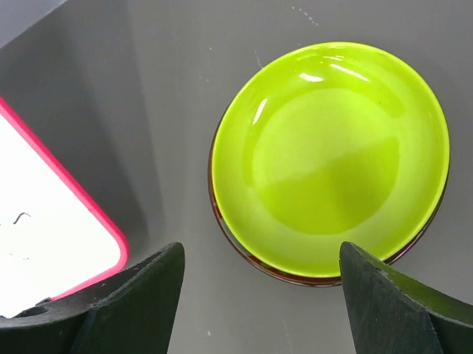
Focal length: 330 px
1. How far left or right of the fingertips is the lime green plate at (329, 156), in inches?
1.7 inches right
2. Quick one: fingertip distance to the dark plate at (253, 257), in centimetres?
7.4 centimetres
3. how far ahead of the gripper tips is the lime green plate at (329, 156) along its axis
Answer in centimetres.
8.5 centimetres
